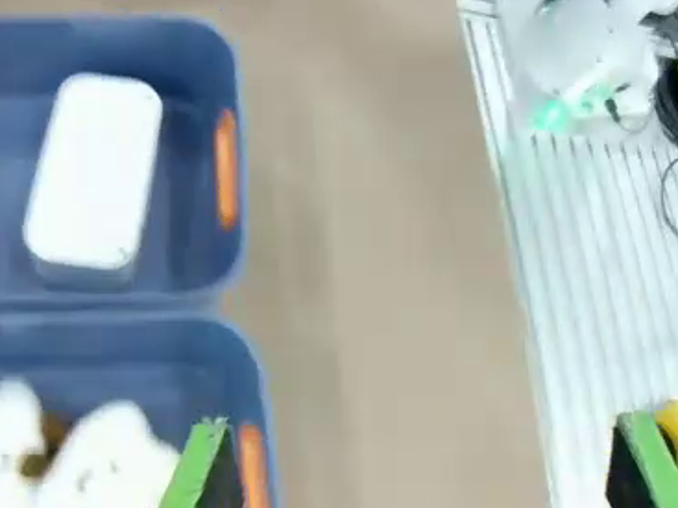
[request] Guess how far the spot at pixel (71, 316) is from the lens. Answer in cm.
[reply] 33.7 cm from the camera.
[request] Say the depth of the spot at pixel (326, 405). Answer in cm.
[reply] I'd estimate 45.5 cm.
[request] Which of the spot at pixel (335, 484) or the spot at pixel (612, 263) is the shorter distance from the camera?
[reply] The closer one is the spot at pixel (335, 484).
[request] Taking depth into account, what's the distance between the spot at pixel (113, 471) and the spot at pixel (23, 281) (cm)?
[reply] The distance is about 15.0 cm.
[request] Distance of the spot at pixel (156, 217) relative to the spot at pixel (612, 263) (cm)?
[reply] Close to 56.3 cm.
